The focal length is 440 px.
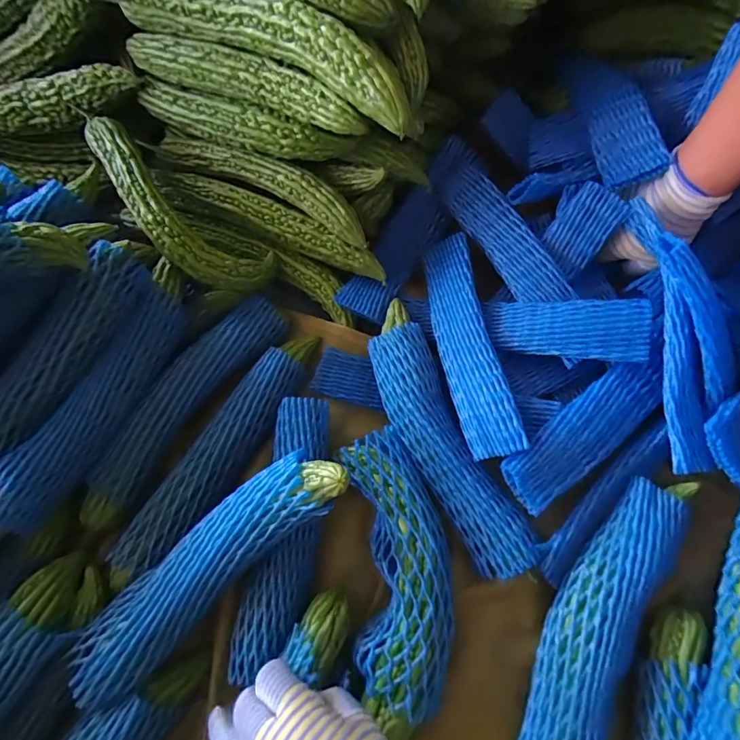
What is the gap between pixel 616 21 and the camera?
0.469 m

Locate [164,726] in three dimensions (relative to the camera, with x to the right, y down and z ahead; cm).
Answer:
(-16.1, 28.0, 34.3)

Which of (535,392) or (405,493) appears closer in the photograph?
(405,493)

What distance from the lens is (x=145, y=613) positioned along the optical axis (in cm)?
34.0

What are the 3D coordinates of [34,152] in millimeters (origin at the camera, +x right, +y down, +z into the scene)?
(-408, -265, 531)

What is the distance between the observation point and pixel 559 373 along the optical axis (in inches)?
16.47

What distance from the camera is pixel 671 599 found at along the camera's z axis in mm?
362

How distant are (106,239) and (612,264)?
0.504m

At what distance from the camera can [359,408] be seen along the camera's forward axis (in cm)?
45.1

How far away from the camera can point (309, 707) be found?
0.266 meters

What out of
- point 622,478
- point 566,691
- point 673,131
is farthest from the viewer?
point 673,131

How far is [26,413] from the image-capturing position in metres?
0.375

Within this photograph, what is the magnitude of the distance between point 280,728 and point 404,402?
0.242 meters

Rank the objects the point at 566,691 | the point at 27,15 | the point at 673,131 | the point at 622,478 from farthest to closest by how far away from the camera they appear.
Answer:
the point at 27,15 → the point at 673,131 → the point at 622,478 → the point at 566,691

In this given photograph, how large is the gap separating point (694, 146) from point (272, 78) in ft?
1.186

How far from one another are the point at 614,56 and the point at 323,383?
47.0 centimetres

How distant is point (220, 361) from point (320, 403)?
4.43 inches

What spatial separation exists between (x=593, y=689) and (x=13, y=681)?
42.6 centimetres

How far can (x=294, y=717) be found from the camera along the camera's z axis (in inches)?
10.28

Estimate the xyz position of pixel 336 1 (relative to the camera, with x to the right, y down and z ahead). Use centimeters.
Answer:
(-2.8, -30.3, 35.8)

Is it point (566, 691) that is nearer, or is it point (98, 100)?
point (566, 691)

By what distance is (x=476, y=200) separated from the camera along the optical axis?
46.6 centimetres
